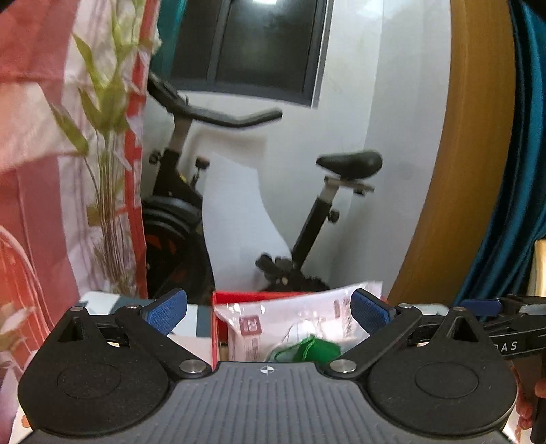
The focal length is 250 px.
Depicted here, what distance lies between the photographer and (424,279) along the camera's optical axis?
0.729 m

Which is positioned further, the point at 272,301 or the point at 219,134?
the point at 219,134

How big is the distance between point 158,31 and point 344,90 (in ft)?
3.452

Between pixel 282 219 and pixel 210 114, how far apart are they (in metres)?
0.711

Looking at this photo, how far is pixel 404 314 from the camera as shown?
85 mm

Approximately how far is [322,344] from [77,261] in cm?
50.6

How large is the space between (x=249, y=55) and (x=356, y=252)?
1.098 metres

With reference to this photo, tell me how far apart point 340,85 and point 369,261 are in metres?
0.806

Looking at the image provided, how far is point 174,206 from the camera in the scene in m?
0.878

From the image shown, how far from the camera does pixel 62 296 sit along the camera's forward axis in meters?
0.374

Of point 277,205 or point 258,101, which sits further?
point 277,205

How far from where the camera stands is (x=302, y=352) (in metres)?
0.314

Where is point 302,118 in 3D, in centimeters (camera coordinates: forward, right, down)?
(106.9, 15.7, -50.5)

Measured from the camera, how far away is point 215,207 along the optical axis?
2.968 ft

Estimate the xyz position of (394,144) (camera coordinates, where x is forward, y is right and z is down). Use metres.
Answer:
(0.877, 0.498, -0.337)

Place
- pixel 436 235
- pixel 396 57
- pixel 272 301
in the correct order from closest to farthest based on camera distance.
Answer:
1. pixel 272 301
2. pixel 436 235
3. pixel 396 57

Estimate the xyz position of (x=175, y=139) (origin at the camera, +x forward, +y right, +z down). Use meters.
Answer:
(0.805, -0.318, -0.315)

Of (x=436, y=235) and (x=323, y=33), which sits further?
(x=323, y=33)

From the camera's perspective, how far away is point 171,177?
852mm

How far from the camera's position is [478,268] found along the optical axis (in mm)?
733

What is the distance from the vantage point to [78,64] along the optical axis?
293mm

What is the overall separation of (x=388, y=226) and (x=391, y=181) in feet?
0.575

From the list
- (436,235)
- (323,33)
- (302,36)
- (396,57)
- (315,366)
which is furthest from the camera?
(302,36)
